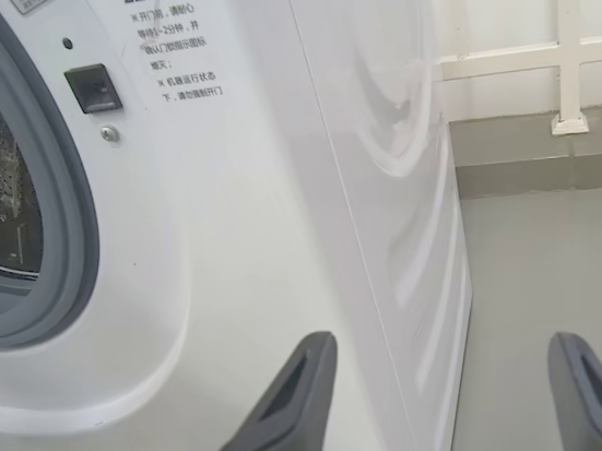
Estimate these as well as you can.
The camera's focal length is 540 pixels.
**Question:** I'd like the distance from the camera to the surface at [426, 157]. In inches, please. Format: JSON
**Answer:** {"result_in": 20}

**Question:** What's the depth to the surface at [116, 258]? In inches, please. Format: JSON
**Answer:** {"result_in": 14}

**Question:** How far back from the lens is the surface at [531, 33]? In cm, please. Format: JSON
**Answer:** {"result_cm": 97}

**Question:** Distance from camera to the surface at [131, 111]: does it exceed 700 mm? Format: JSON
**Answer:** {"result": false}

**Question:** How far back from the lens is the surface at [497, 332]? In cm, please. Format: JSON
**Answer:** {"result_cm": 70}

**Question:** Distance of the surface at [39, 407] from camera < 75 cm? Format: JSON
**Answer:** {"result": true}

